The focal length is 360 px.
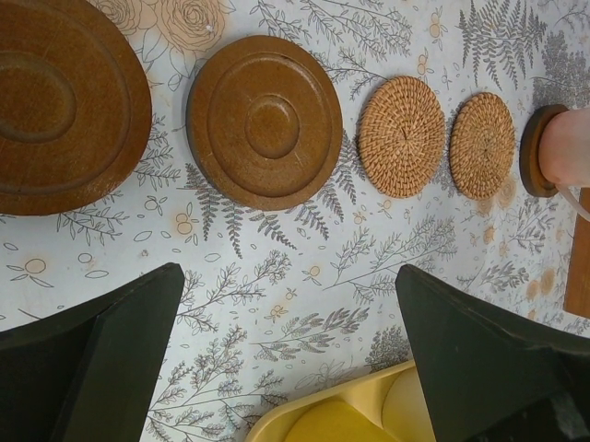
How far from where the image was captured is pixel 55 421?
7.3cm

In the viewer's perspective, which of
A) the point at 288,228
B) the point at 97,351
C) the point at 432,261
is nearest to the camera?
the point at 97,351

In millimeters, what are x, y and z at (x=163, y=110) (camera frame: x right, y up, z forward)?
(-76, 67, 204)

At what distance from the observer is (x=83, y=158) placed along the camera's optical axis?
179 millimetres

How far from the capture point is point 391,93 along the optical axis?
0.924ft

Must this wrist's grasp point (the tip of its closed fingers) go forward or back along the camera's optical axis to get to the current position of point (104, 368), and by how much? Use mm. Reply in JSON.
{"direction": "back", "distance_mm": 60}

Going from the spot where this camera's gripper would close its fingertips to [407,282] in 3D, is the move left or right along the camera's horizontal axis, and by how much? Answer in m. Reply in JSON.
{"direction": "right", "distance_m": 0.046}

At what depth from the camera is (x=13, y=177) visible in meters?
0.165

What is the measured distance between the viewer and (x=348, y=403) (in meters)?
0.314

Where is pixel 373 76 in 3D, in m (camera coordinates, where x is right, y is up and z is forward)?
(0.060, 0.117, 0.279)

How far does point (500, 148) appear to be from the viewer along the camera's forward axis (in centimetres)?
37.3

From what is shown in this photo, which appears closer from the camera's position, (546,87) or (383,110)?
(383,110)

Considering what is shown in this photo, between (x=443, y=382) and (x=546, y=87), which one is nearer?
(x=443, y=382)

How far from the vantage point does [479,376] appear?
84 millimetres

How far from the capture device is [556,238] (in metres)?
0.483

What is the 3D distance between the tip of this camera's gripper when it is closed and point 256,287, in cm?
10.9

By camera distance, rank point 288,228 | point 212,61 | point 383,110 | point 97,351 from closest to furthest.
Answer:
point 97,351, point 212,61, point 288,228, point 383,110

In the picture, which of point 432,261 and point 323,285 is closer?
point 323,285

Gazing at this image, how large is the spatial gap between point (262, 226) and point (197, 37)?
123 mm

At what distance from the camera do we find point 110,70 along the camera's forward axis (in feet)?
0.588

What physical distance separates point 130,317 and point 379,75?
0.841ft

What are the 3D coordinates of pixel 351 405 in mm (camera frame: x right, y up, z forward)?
(48, -159, 316)

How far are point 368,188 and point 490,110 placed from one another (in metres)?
0.172

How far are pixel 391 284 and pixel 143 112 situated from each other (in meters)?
0.242

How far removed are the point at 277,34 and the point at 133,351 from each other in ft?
0.688

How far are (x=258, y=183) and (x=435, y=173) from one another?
0.186 meters

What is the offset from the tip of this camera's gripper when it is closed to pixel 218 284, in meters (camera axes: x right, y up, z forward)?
(-0.048, -0.020, 0.088)
